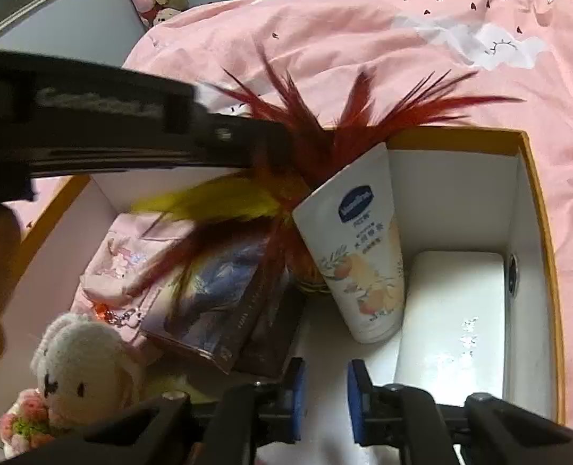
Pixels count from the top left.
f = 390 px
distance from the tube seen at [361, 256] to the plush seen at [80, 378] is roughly 15.7cm
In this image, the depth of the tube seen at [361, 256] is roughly 18.3cm.
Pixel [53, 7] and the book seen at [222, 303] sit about 191.9cm from each other.
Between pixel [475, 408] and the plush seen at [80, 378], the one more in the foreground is pixel [475, 408].
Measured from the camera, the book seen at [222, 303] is 21.1cm away.
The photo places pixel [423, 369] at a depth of 18.2cm.
